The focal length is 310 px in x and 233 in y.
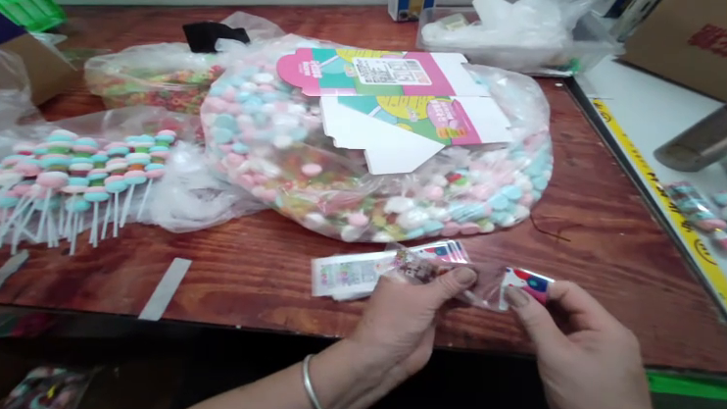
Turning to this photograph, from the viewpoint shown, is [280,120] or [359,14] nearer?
[280,120]

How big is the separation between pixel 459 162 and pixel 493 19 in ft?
1.50

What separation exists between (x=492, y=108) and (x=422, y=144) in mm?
159

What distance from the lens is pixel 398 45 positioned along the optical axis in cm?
71.5

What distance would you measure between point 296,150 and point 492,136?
0.28 meters

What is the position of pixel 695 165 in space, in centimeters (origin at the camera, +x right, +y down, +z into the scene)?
(50.9, -8.2, 47.3)

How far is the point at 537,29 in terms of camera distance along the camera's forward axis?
20.22 inches

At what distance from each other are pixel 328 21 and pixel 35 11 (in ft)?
2.69

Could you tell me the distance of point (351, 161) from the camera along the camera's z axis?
15.85 inches

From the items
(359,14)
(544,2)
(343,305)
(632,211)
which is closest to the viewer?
(343,305)

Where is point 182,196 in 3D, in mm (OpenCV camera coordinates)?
(-251, -17, 435)

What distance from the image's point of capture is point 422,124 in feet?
1.33

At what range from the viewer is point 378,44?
2.354 ft

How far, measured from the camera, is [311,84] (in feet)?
1.28

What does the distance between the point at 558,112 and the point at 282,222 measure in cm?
56.0

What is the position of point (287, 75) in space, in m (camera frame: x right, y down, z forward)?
(-0.109, -0.241, 0.395)

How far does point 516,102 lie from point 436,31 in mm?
299

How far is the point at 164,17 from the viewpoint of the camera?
837 millimetres

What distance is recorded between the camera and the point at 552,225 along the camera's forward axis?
17.25 inches

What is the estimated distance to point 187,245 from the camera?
0.44m

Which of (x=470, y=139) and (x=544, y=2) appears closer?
(x=470, y=139)

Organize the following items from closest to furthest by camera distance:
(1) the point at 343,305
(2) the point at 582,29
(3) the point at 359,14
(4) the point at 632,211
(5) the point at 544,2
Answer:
(1) the point at 343,305 → (4) the point at 632,211 → (5) the point at 544,2 → (2) the point at 582,29 → (3) the point at 359,14
